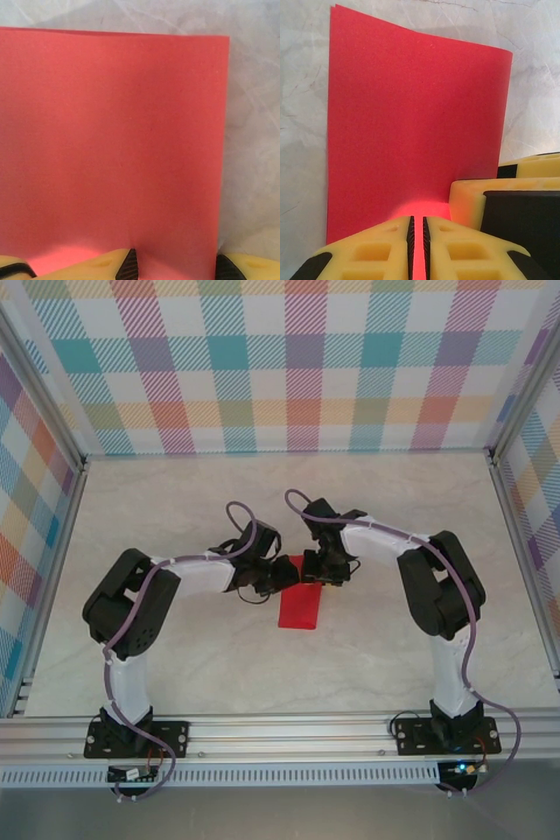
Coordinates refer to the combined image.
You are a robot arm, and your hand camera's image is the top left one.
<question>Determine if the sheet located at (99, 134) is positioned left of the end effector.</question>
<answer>yes</answer>
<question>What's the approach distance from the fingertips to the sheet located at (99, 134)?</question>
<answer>0.6 cm</answer>
